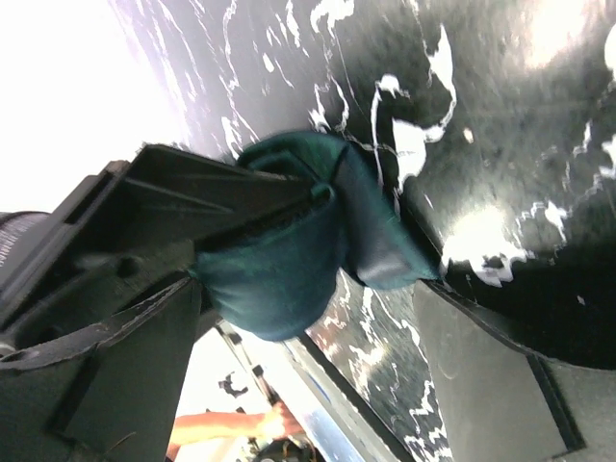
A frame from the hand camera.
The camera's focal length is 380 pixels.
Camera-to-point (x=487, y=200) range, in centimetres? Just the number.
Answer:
10.2
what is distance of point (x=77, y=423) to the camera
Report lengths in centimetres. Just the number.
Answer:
7.0
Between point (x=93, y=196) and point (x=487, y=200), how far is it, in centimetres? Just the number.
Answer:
15.0
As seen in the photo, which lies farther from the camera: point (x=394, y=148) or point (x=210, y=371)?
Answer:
point (x=210, y=371)
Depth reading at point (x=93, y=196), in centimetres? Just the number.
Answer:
15.7
